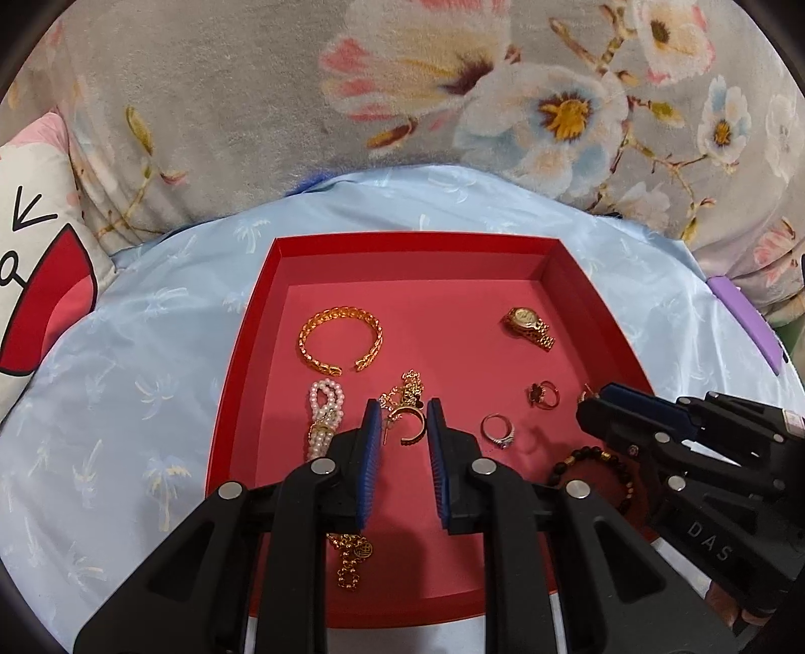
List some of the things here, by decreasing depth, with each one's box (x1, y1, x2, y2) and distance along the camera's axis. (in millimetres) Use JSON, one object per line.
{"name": "red tray", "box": [207, 232, 651, 628], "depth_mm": 248}
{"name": "gold bangle", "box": [298, 307, 382, 377], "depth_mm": 226}
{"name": "gold wristwatch", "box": [503, 307, 554, 352], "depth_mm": 220}
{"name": "pearl bracelet", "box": [307, 378, 344, 460], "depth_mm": 166}
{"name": "gold chain bracelet", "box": [327, 534, 373, 591], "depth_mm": 125}

